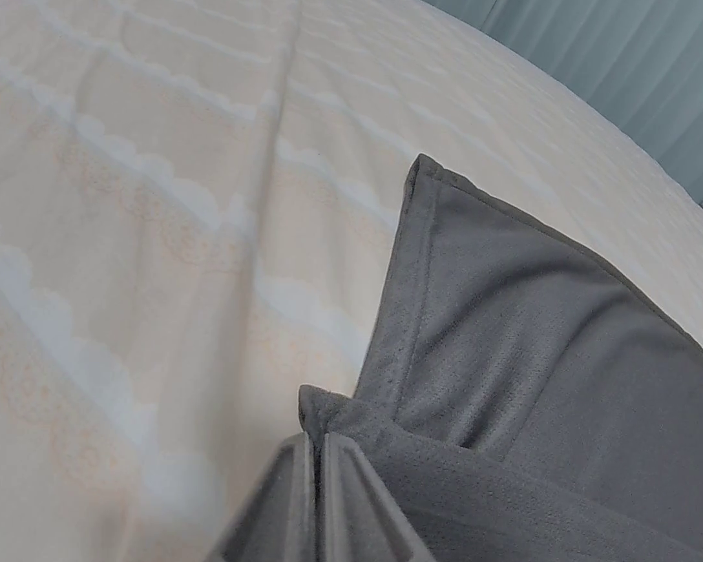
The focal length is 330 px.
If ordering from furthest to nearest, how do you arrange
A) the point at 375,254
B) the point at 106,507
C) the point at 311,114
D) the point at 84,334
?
the point at 311,114, the point at 375,254, the point at 84,334, the point at 106,507

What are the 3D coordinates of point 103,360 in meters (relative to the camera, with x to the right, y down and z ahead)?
(-0.077, 0.026, 0.087)

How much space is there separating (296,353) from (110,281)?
7.2 cm

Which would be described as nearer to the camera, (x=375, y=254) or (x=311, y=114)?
(x=375, y=254)

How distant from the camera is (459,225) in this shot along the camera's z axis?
0.179 m

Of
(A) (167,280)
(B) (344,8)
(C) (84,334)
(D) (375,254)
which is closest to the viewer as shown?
(C) (84,334)

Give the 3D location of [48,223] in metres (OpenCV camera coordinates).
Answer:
(-0.120, -0.022, 0.101)

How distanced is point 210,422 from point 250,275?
0.183 ft

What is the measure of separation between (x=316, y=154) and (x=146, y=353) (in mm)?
137

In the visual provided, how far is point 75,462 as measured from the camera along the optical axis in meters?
0.069

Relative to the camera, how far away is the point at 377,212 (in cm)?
17.2

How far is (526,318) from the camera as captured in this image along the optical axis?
158 mm

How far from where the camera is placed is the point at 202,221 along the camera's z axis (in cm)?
13.0

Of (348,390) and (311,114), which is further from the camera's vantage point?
(311,114)

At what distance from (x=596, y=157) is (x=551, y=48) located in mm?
1007

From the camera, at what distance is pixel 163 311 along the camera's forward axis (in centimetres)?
10.4

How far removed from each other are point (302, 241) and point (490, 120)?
29.4 centimetres

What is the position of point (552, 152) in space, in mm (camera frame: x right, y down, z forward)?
(242, -150, 356)

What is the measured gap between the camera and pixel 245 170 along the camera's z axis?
15.5 centimetres

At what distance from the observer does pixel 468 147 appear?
261 mm

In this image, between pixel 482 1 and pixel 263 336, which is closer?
pixel 263 336

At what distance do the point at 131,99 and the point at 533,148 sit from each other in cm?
37.7

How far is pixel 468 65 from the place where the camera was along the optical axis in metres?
0.462
